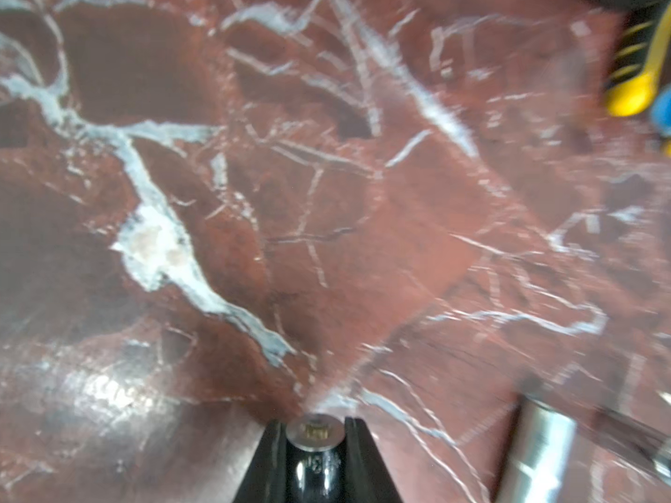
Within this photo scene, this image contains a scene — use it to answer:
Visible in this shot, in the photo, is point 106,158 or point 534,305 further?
point 534,305

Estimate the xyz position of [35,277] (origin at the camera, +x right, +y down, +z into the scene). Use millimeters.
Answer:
(-89, 7, 86)

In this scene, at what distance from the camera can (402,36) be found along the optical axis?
121mm

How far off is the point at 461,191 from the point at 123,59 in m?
0.126

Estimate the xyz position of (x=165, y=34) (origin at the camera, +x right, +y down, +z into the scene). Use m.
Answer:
(-0.054, -0.064, 0.095)

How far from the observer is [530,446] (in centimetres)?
13.1

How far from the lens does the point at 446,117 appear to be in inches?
5.02

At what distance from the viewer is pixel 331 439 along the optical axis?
3.17 inches

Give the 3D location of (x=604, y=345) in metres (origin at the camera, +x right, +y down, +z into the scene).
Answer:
(0.126, 0.042, 0.158)

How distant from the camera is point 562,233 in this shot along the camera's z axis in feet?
0.484

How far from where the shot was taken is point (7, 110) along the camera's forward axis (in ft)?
0.273

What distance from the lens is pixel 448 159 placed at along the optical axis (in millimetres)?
129

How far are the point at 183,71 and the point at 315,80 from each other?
0.044 m

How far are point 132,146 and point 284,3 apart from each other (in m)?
0.068

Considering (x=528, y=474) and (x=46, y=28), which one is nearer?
(x=46, y=28)

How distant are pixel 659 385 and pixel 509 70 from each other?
0.544 ft

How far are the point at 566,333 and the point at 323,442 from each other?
0.415ft

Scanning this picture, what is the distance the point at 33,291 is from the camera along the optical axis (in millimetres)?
86

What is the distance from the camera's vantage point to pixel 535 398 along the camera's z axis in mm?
146

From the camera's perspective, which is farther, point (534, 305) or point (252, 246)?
point (534, 305)

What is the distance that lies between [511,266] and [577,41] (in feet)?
0.322
